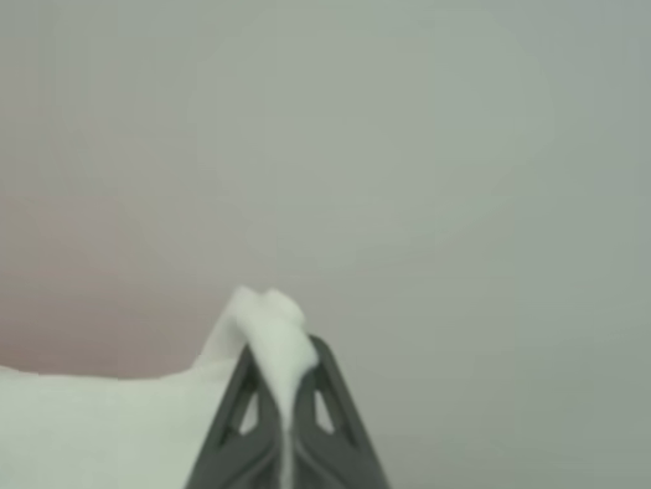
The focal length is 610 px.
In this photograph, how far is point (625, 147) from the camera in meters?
0.270

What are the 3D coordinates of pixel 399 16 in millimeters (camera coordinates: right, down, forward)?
(28, -88, 251)

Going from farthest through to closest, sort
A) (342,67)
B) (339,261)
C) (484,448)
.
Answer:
(484,448), (339,261), (342,67)

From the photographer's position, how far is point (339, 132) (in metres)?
0.274

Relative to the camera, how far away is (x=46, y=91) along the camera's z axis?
0.273 meters

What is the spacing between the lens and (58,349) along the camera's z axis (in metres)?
0.348

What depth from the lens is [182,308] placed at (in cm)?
32.7

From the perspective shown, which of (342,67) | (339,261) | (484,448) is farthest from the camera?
(484,448)

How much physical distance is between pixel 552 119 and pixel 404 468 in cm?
22.5

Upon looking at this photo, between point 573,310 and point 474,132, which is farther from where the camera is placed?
point 573,310

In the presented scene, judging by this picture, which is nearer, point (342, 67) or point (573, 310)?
point (342, 67)

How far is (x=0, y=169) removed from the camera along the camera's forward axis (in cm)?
29.3

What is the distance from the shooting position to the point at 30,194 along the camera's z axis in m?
0.298

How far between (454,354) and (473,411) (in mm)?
44

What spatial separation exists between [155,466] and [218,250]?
18.5cm

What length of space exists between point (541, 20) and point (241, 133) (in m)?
0.128

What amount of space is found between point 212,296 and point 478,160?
148mm

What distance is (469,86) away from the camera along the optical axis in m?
0.262

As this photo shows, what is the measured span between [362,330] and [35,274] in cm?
18.2

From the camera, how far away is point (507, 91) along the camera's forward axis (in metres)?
0.262

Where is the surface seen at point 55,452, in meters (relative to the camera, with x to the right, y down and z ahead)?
(-0.062, 0.048, 0.131)

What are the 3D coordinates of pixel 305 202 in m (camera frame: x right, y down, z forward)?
(-0.010, -0.019, 0.292)

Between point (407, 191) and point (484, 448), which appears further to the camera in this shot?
point (484, 448)
